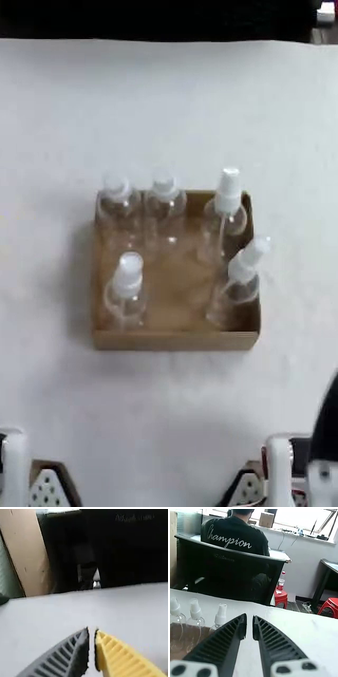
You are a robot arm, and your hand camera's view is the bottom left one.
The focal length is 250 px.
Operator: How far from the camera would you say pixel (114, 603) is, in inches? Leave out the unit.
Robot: 24.0
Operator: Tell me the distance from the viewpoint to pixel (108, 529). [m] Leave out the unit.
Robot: 0.698
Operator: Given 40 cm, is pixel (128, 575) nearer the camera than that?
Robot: No
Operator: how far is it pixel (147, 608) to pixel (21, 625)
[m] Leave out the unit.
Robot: 0.294
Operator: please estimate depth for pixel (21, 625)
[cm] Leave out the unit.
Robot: 60.9
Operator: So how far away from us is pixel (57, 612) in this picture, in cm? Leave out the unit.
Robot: 63.2
